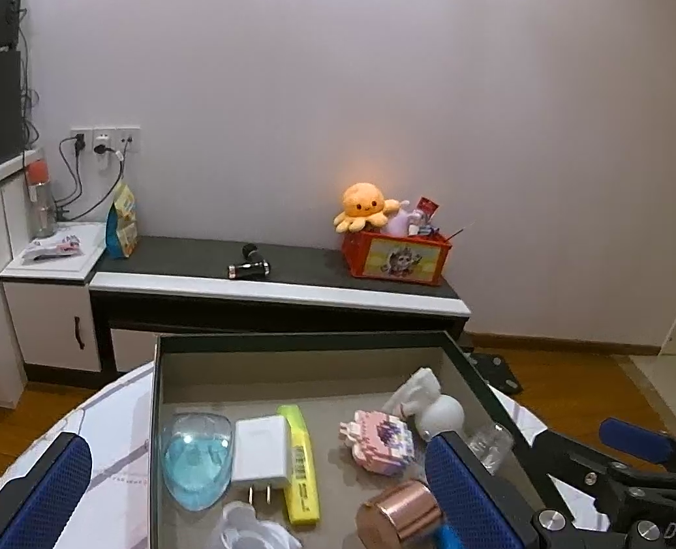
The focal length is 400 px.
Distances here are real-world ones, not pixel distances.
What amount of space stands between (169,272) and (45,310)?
0.404m

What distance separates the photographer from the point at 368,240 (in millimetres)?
1260

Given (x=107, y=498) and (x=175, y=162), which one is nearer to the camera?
(x=107, y=498)

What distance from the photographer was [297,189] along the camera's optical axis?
1.359m

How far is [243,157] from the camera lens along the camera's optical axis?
1268 mm

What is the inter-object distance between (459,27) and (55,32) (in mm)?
1365

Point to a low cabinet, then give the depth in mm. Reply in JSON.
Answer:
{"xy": [265, 281], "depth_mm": 1164}

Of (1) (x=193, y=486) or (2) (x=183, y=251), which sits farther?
(2) (x=183, y=251)

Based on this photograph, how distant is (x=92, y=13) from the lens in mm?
914

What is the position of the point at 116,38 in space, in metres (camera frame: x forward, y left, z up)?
(0.980, 0.647, 0.785)

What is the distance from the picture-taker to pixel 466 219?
155.0cm

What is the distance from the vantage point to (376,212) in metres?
1.258

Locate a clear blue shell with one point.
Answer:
(197, 463)

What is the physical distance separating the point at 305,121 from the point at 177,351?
111.0 centimetres

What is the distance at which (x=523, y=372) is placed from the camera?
175.5 centimetres

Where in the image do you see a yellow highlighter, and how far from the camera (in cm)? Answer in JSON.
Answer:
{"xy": [299, 463], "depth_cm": 26.8}

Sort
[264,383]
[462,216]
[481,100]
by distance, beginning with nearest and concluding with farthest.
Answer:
[264,383] < [481,100] < [462,216]

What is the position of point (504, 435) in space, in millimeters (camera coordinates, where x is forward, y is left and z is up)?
(281, -137, -120)

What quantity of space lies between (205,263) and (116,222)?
0.307 metres

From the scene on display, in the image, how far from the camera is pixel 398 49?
1205mm

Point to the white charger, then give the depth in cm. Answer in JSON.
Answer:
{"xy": [260, 457], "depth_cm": 24.9}

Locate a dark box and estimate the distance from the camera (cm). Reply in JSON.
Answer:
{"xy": [303, 341], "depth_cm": 34.8}
